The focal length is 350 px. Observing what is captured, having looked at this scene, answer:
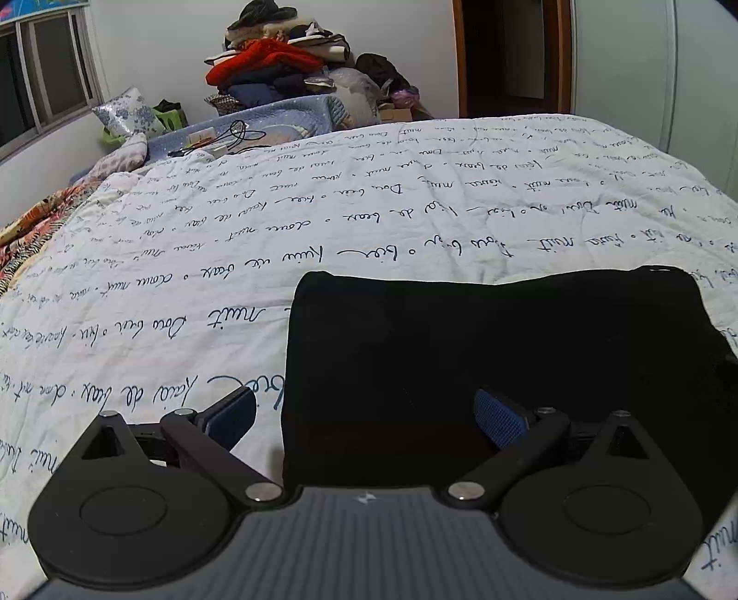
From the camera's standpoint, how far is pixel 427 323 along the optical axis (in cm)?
19.0

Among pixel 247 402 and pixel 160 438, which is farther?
pixel 247 402

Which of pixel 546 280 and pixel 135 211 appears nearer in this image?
pixel 546 280

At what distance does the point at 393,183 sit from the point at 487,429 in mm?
330

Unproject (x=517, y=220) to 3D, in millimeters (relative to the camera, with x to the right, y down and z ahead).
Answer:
(143, -83, 300)

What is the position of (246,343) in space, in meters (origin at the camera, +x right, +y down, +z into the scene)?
(-0.080, 0.023, 0.218)

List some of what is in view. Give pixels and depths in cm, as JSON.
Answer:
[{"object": "white script-print bedspread", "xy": [230, 258], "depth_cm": 30.6}, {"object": "black pants", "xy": [498, 350], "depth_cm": 16.9}]

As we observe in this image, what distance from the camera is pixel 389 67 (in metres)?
2.018

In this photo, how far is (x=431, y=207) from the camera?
330 millimetres

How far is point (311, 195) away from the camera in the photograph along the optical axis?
0.395 meters

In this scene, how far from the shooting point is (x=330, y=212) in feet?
1.153

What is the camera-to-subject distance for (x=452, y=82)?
2212mm

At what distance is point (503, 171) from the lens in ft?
1.287

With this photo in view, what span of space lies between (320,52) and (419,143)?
6.253ft

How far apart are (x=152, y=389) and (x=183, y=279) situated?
0.127 meters

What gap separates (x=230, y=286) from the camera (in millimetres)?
269

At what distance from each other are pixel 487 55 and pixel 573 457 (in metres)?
4.091

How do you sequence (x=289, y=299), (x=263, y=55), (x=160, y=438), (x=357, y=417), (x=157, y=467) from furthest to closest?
(x=263, y=55) → (x=289, y=299) → (x=357, y=417) → (x=160, y=438) → (x=157, y=467)
